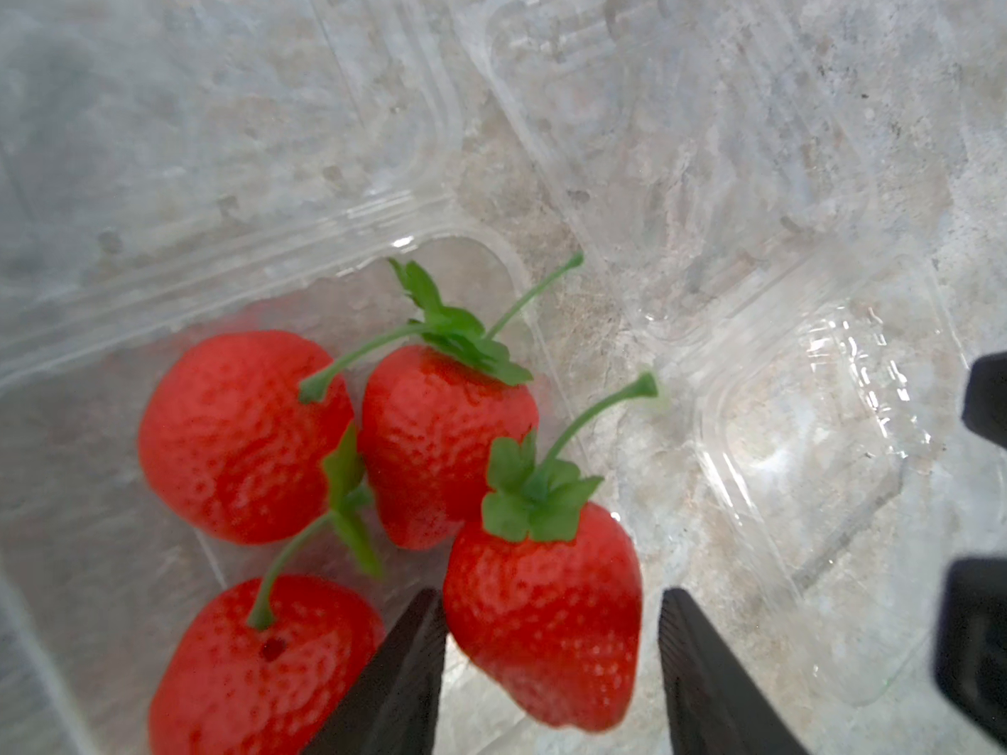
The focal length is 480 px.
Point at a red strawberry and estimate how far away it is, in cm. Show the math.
Pixel: (236, 448)
Endpoints: (148, 402), (324, 457)
Apparent span = sqrt((324 - 148)**2 + (457 - 402)**2) = 184 px
Actual span ~ 3.2 cm
Distance from the camera = focal length * actual span / apparent span = 480 * 3.2 / 184 = 8.3 cm
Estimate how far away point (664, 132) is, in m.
0.156
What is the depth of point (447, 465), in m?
0.092
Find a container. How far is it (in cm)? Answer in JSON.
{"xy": [221, 167], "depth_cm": 11.3}
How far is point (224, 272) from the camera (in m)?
0.112
